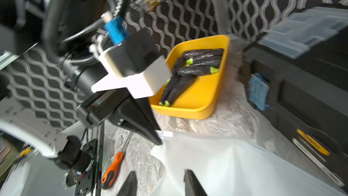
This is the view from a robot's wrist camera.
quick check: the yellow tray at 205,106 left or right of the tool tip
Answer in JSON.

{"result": "right"}

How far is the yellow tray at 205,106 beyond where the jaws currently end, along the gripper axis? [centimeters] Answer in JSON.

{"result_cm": 29.4}

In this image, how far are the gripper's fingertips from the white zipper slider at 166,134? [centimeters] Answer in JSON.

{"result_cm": 11.1}

